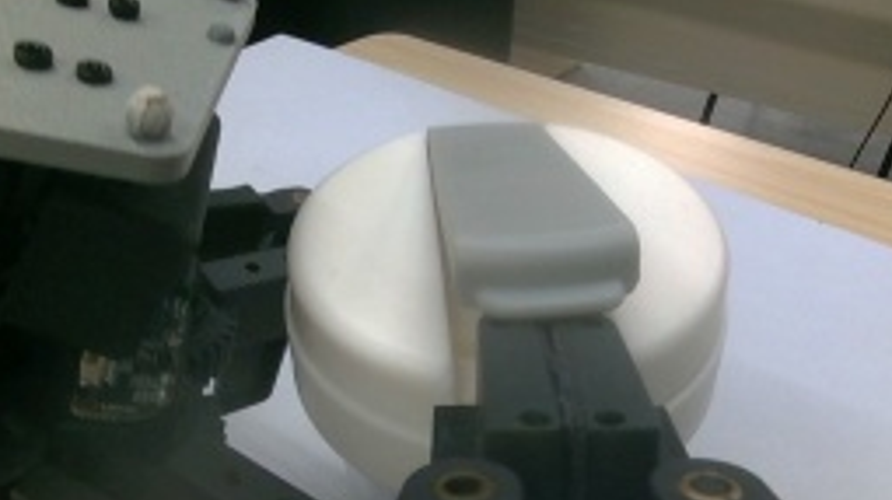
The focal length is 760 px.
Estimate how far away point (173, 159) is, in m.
0.089
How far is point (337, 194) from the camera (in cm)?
13.3
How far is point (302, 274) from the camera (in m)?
0.113
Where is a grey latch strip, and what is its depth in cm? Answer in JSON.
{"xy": [526, 222], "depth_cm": 9.8}
